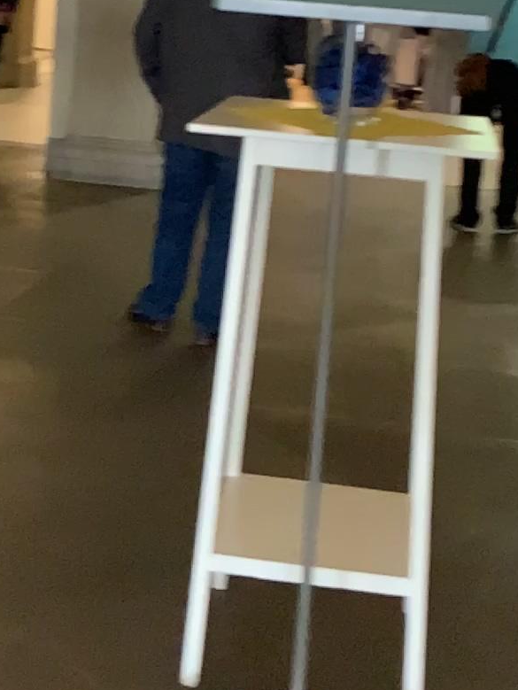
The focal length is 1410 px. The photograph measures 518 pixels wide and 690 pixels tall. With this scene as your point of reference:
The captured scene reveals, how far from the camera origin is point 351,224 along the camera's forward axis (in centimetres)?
250

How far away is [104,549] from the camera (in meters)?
3.62

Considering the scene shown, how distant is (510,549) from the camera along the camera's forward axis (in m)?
3.81

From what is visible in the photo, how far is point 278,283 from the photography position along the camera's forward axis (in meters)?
2.56

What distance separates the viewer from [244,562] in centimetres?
292

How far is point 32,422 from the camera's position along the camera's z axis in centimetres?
445

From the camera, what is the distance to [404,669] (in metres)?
2.92
